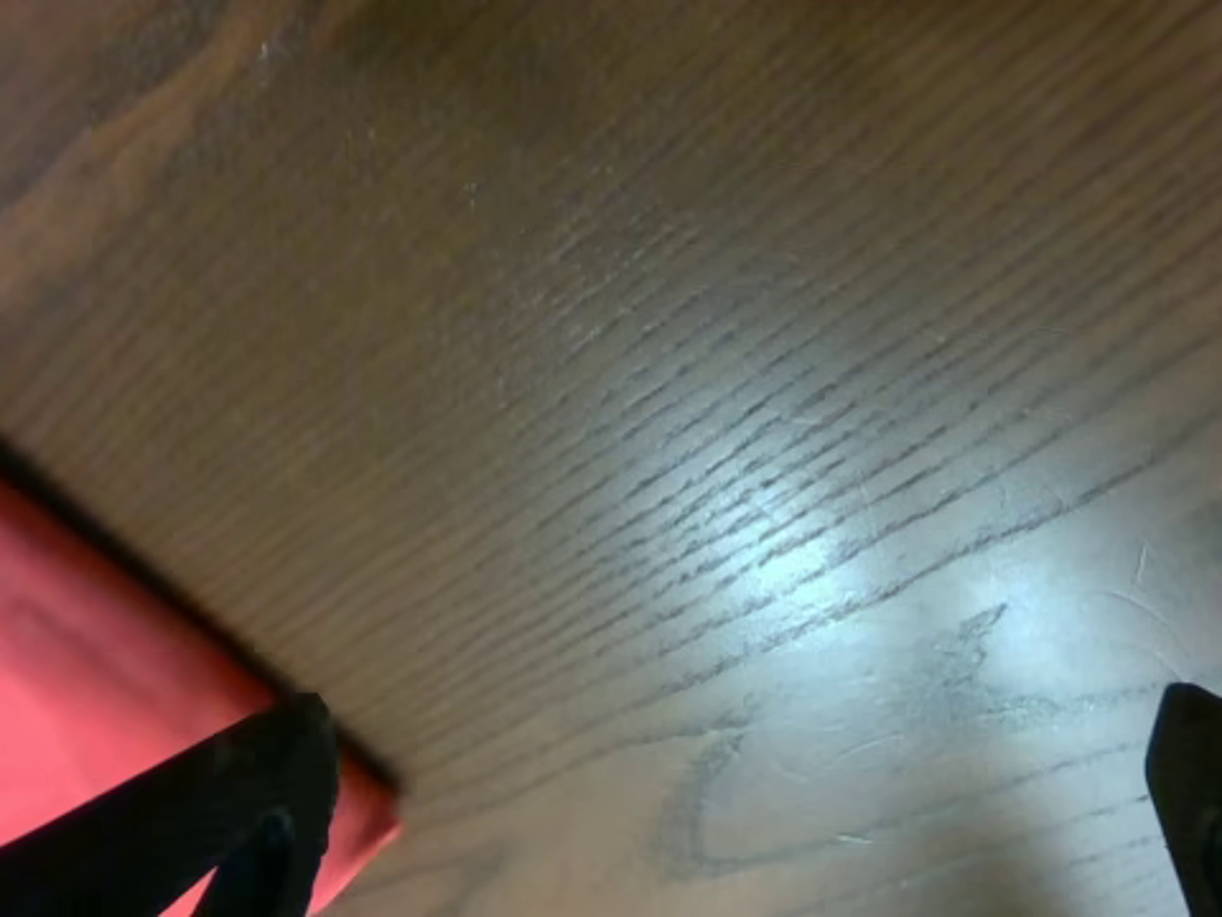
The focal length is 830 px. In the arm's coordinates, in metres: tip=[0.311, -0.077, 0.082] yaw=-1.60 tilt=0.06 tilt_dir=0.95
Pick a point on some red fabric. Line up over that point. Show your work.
Red fabric: at (85, 683)
Going straight down, the gripper lands at: (759, 448)
Offset right in the image ~ -0.178 m
Offset up in the image ~ -0.072 m
Image right, in the arm's axes = (cos(yaw), sin(yaw)) = (cos(-1.60), sin(-1.60)) = (-0.029, -1.000)
Image up, in the arm's axes = (-sin(yaw), cos(yaw)) = (1.000, -0.029)
Move = offset right * image right + offset up * image up = -0.178 * (-0.029, -1.000) + (-0.072) * (1.000, -0.029) = (-0.067, 0.180) m
Target = tip + move = (0.311, -0.077) + (-0.067, 0.180) = (0.244, 0.103) m
Length of the move = sqrt((-0.067)**2 + 0.180**2) = 0.192 m
Lined up before moving (within 0.02 m)? 0.192 >= 0.02, so no
